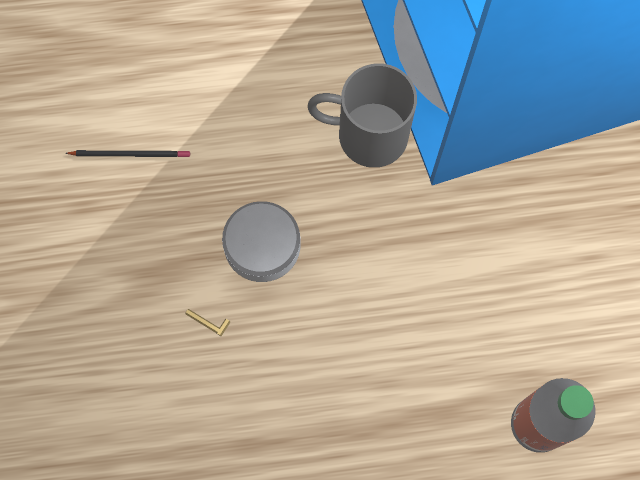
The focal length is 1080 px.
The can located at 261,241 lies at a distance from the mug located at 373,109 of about 0.7 ft.
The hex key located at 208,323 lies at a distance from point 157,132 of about 0.8 ft.
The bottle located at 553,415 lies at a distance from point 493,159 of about 1.1 ft.
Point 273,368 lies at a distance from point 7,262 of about 1.0 ft.
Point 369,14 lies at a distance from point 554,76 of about 1.1 ft.
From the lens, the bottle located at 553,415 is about 3.3 ft away.
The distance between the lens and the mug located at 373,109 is 4.1 ft.
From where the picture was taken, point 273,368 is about 3.8 ft away.
